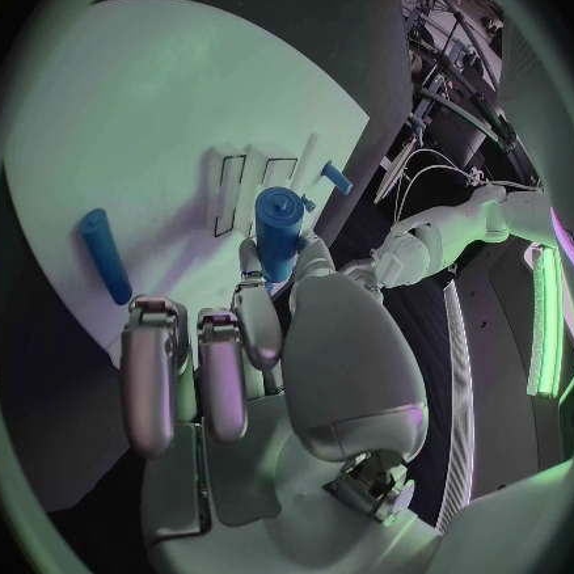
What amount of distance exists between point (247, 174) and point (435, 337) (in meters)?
2.135

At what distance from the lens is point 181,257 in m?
0.132

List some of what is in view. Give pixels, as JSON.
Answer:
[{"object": "short blue cylinder", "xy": [278, 229]}]

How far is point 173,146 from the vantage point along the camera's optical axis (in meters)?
0.075

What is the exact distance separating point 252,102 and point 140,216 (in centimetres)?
9.3

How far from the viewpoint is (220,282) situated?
0.685 ft

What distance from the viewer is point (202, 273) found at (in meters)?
0.170

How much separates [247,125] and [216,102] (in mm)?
30

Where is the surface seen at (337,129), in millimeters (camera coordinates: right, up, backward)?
(65, 165, -189)

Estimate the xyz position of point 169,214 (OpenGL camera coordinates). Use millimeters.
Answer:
(-79, 39, -100)

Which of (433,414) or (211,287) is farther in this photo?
(433,414)

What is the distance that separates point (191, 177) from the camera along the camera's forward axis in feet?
0.320

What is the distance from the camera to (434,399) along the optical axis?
3.418 feet

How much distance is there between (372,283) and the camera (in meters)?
0.385

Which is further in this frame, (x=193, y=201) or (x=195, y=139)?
(x=193, y=201)

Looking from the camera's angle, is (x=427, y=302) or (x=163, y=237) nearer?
(x=163, y=237)

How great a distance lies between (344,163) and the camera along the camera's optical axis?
27.4cm

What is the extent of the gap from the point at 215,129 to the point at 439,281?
3243 mm
